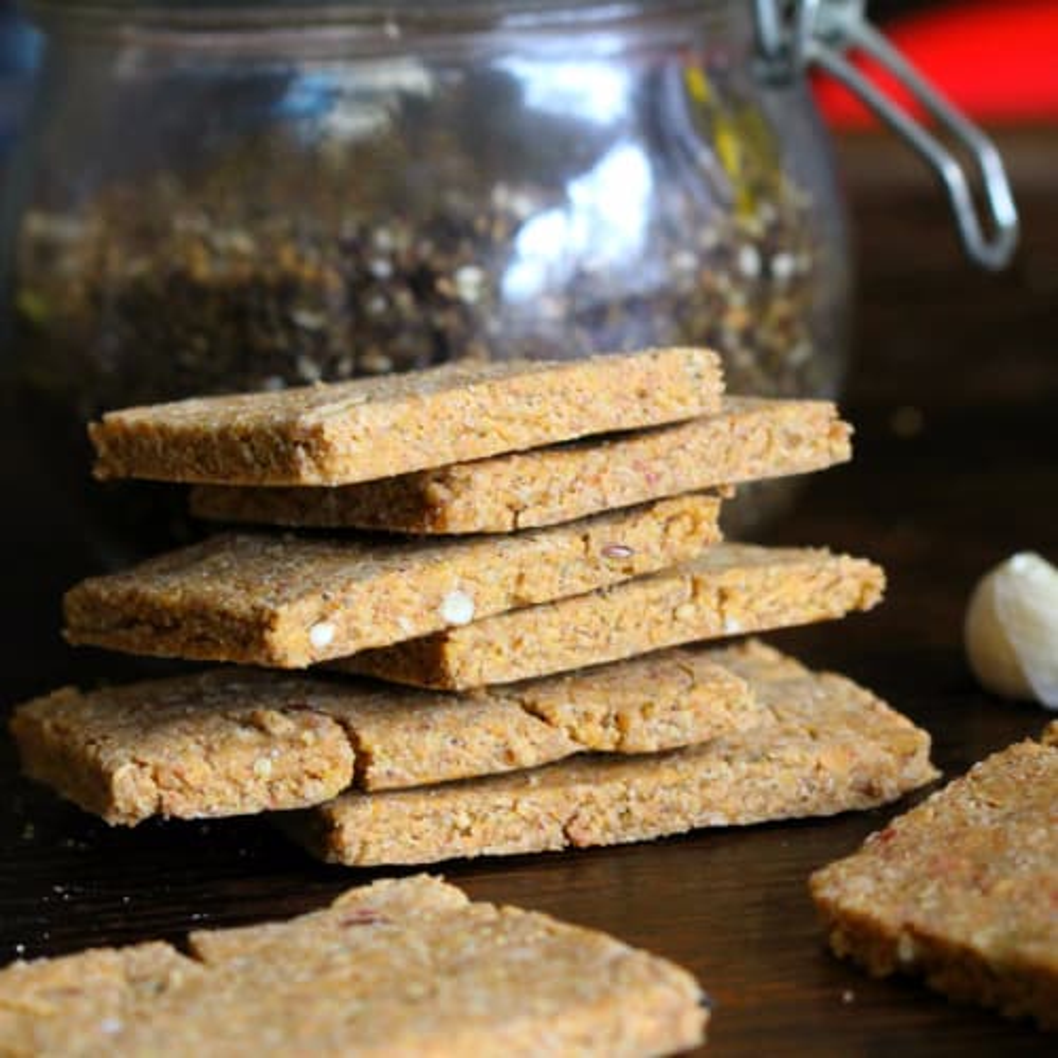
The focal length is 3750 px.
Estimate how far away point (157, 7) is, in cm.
48.2
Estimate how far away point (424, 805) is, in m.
0.406
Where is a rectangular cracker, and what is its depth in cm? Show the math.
Pixel: (354, 735)
Opposite edges: (24, 760), (754, 703)
Span in pixels = sqrt((754 - 24)^2 + (760 - 703)^2) = 732 px
Actual span ≈ 8.0 cm
Depth = focal length * actual span / span in pixels = 3750 * 8.0 / 732 = 41.0 cm
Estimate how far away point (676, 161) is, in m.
0.488
